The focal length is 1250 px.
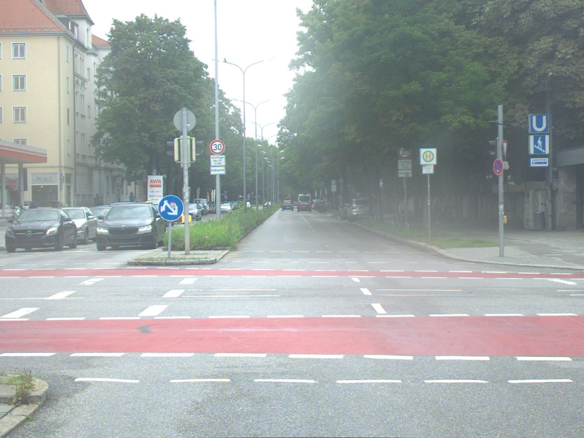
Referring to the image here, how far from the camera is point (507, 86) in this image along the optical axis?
46.0 meters

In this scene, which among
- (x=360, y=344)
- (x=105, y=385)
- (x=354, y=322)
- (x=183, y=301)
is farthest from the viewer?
(x=183, y=301)

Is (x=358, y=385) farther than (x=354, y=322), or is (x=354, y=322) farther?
(x=354, y=322)

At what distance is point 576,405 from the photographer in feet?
30.9

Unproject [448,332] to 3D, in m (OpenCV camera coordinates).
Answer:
(1.76, 1.27, 14.02)

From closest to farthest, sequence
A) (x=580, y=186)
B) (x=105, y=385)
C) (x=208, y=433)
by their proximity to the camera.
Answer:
(x=208, y=433) → (x=105, y=385) → (x=580, y=186)

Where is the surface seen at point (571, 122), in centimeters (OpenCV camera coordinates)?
(1070, -368, 4770)

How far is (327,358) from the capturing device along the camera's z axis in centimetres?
1180

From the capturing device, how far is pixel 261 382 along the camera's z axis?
10271mm

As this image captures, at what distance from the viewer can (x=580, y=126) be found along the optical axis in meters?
47.8

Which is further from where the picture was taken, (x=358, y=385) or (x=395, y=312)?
(x=395, y=312)

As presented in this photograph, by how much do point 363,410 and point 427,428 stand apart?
868 mm

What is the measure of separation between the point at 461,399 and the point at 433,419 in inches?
32.2

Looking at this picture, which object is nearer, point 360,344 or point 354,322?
point 360,344

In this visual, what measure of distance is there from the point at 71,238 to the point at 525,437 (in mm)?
33312

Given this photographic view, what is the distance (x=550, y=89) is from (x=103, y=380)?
3857cm

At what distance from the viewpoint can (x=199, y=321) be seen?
15.4 meters

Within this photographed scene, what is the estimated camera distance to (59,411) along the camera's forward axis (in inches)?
349

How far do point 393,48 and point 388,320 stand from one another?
4040cm

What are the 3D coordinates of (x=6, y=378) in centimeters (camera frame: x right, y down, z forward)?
(-220, 122, 965)

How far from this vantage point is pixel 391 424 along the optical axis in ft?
27.9

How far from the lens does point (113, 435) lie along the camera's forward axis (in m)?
8.03

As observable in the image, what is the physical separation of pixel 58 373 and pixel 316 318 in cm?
544
